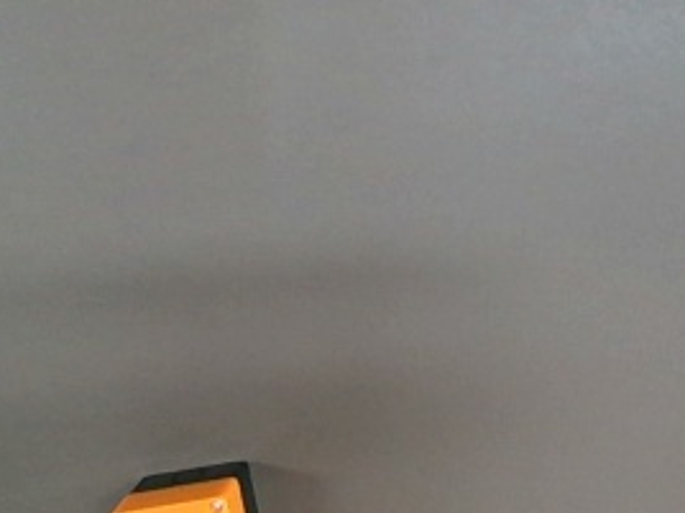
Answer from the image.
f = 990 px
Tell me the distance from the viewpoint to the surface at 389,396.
64.4 centimetres
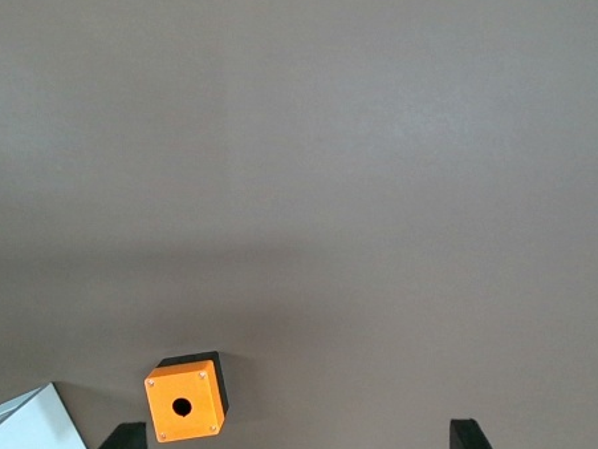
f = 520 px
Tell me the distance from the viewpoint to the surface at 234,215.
61.7 centimetres
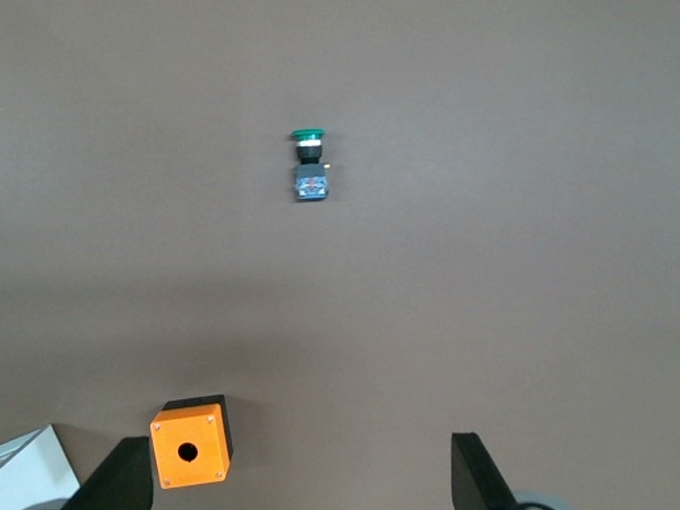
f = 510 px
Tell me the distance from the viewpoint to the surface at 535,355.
62.8 centimetres
